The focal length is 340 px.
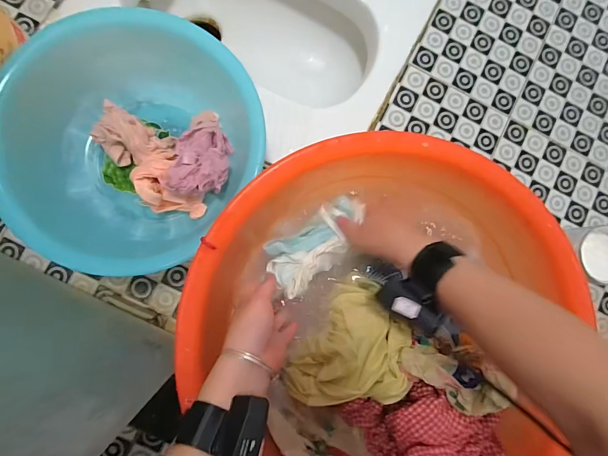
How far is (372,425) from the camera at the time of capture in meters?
0.46

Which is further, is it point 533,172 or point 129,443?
point 533,172

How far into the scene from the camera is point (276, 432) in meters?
0.43

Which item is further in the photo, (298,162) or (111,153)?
(111,153)

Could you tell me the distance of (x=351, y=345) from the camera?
1.384 feet

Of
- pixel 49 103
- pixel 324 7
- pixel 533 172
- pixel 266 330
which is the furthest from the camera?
pixel 324 7

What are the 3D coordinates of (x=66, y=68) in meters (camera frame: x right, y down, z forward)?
(-0.301, -0.203, 0.445)

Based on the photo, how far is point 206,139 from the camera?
47.5 cm

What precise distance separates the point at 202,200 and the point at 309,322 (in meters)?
0.23

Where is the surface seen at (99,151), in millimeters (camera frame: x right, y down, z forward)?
(-297, -112, 509)

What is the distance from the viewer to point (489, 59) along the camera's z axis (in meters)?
0.56

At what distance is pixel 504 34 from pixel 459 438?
23.89 inches

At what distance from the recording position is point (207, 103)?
0.51 meters

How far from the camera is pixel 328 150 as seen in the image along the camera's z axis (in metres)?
0.40

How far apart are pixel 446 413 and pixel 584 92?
553 mm

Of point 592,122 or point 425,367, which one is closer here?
point 425,367

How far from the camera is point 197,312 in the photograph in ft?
1.20

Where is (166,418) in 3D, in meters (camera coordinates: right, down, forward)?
(-0.190, 0.263, 0.481)

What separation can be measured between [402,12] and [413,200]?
325 millimetres

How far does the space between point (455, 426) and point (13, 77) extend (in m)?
0.66

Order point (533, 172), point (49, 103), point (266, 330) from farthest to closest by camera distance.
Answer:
point (533, 172) → point (49, 103) → point (266, 330)

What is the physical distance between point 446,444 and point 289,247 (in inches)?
11.75

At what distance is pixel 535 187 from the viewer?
0.54m
